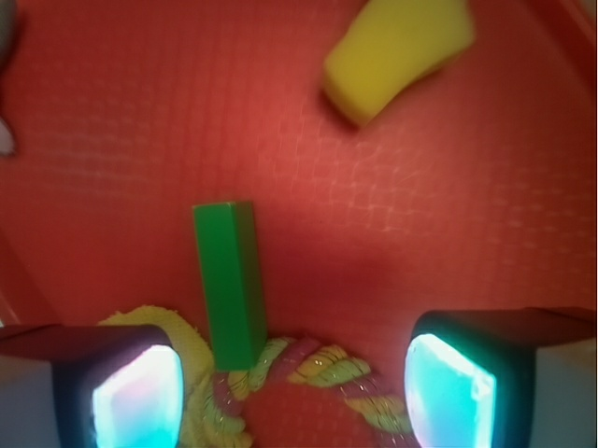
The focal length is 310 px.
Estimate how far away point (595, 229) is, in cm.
12.3
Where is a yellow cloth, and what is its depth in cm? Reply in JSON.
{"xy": [193, 352], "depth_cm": 13.7}
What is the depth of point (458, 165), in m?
0.128
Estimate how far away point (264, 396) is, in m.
0.138
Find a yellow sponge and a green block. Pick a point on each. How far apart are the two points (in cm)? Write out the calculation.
Yellow sponge: at (397, 41), depth ≈ 10.0 cm
Green block: at (225, 229), depth ≈ 10.6 cm
Offset across the image ≈ 8.6 cm
Depth offset = 10.6 − 10.0 = 0.6 cm
Distance = √(offset across the image² + depth offset²) = √(8.6² + 0.6²) = 8.6 cm
